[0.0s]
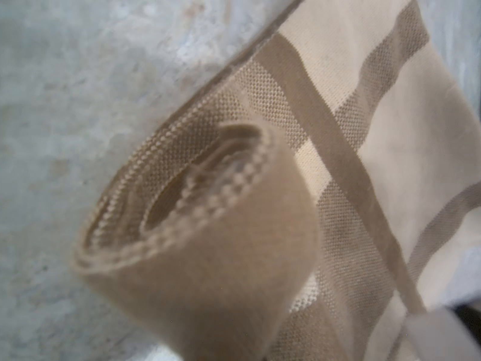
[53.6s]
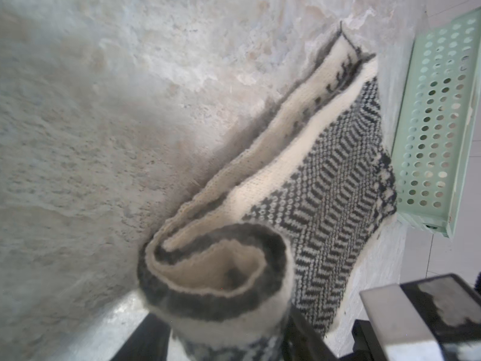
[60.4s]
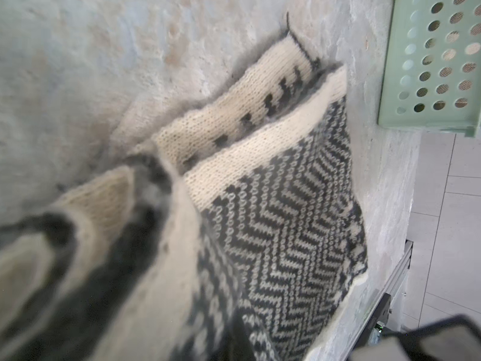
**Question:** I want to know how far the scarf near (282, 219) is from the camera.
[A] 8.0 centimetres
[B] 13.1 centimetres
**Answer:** B

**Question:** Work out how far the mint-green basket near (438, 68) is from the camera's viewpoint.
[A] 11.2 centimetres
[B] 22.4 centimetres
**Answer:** B

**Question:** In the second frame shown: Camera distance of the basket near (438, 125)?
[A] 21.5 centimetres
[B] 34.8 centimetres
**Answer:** B

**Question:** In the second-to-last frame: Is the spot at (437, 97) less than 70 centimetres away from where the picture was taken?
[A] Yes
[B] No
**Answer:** A

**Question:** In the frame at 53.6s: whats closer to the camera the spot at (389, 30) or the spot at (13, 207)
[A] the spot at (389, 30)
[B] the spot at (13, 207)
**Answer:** B

